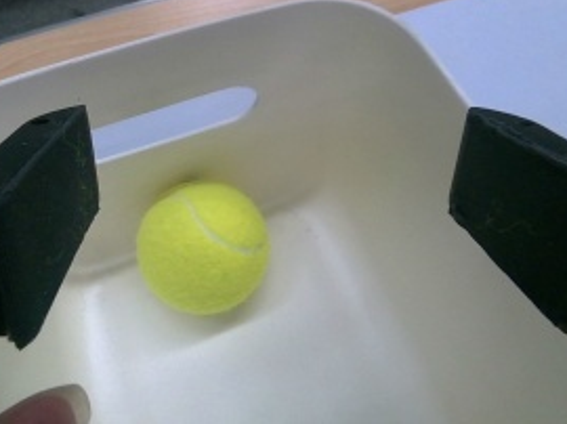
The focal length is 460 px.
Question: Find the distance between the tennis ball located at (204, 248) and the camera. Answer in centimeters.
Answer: The depth is 21.1 centimeters.

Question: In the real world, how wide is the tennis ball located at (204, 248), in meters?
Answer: Close to 0.064 meters.

